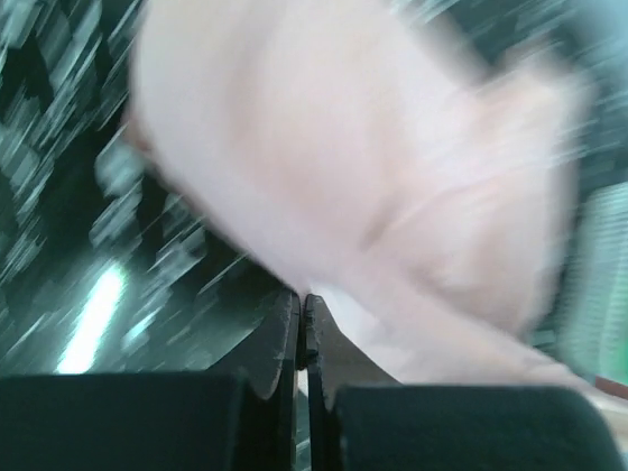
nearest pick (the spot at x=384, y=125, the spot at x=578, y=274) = spot at x=384, y=125
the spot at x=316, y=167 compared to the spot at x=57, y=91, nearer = spot at x=57, y=91
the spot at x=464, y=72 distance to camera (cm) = 50
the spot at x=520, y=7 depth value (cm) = 56
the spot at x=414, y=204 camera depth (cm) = 45
